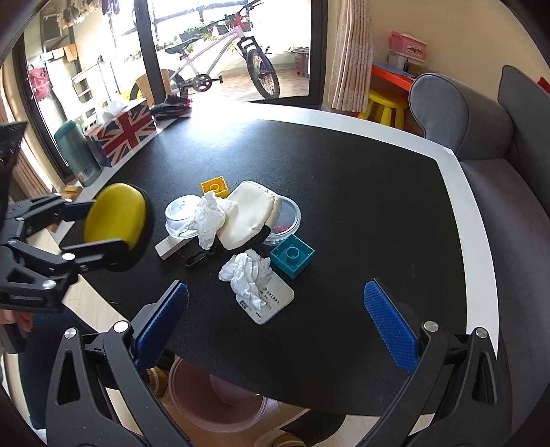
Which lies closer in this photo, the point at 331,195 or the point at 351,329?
the point at 351,329

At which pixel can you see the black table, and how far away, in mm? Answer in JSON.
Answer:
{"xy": [361, 206], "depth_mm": 263}

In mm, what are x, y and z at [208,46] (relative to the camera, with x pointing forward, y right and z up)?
(1083, -479, 1286)

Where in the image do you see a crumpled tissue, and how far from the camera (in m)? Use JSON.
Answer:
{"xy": [248, 275], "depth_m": 0.176}

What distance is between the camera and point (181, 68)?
1142 mm

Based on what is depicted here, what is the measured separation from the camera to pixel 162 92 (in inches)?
39.82

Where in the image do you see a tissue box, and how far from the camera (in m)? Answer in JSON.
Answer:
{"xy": [122, 132], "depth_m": 0.360}

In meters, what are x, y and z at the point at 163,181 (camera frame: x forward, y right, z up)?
(0.316, -0.185, 0.070)

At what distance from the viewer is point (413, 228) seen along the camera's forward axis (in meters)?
0.24

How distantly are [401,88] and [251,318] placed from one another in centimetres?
172.9

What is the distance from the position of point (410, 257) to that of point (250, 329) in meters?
0.20

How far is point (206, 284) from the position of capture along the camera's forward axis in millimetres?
207

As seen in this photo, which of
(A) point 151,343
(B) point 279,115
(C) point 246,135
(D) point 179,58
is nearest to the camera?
(A) point 151,343

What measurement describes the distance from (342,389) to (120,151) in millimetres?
573

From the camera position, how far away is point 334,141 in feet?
1.19

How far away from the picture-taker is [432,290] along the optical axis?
184mm

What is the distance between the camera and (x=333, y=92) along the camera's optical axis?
114.1cm

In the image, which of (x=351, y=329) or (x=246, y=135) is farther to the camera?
(x=246, y=135)

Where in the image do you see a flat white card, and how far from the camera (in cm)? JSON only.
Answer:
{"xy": [266, 300], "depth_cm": 18.8}

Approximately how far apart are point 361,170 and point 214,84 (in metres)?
1.53

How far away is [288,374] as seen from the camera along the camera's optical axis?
151 millimetres
